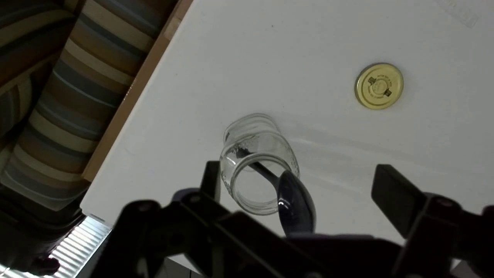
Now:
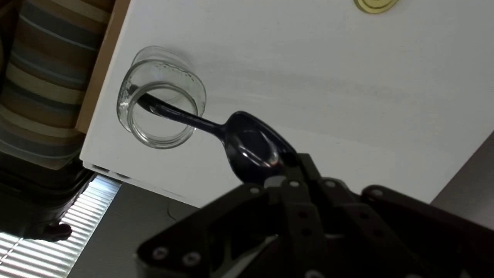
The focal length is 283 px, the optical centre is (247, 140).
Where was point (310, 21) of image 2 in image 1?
[312, 106]
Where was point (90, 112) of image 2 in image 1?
[98, 163]
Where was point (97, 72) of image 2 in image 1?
[111, 128]
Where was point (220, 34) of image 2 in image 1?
[229, 109]
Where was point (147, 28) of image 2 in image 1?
[163, 97]
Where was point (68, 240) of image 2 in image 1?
[54, 275]
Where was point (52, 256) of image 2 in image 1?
out of view
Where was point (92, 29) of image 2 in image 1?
[114, 89]
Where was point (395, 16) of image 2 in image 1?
[393, 110]
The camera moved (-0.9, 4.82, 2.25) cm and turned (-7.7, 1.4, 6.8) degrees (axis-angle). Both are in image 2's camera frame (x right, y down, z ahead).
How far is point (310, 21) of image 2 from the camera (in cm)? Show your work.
Match in image 1: (312, 106)
Lens distortion: small
With the camera's turn undone = (312, 106) rotated by (7.7, -1.4, -6.8) degrees = (300, 60)
Parallax in y = 60 - 21 = 39 px
Pixels from centre = 60 - 140 = -80 px
Depth = (focal length · move down - pixels from centre · move ahead) / parallax = (283 · 4.82 - (-80) · 2.25) / 39 = (1364.06 - (-180)) / 39 = 1544.06 / 39 = 39.6 cm
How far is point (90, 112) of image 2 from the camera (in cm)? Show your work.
Match in image 1: (98, 163)
Lens distortion: small
With the camera's turn undone = (98, 163) rotated by (7.7, -1.4, -6.8) degrees = (92, 143)
Parallax in y = 143 - 112 = 31 px
Pixels from centre = 143 - 140 = 3 px
Depth = (focal length · move down - pixels from centre · move ahead) / parallax = (283 · 4.82 - 3 · 2.25) / 31 = (1364.06 - 6.75) / 31 = 1357.31 / 31 = 43.8 cm
